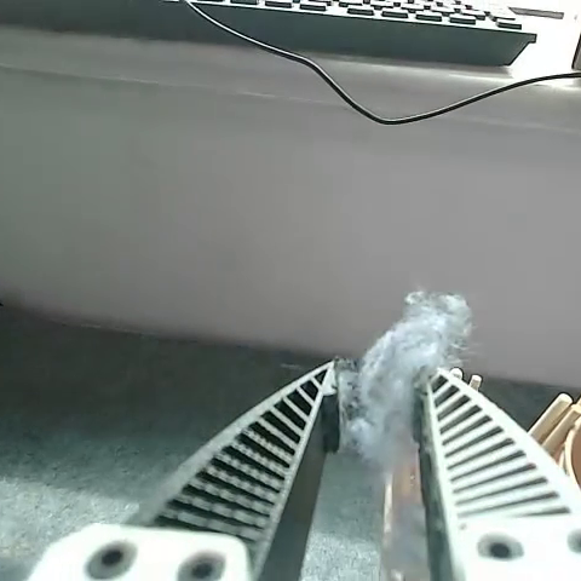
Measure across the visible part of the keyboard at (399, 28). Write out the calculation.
True size ≈ 18.4 cm
Edges: (218, 20), (535, 35)
Size in the image = √((535 − 218)² + (35 − 20)²) = 317 px
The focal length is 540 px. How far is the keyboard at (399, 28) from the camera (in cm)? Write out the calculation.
Depth = focal length × true size ÷ size in the image = 540 × 18.4 ÷ 317 = 31.3 cm
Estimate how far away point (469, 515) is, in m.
0.083
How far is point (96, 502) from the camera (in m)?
0.398
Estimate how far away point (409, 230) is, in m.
0.430
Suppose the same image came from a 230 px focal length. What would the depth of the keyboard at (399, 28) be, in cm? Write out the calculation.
Depth = focal length × true size ÷ size in the image = 230 × 18.4 ÷ 317 = 13.4 cm
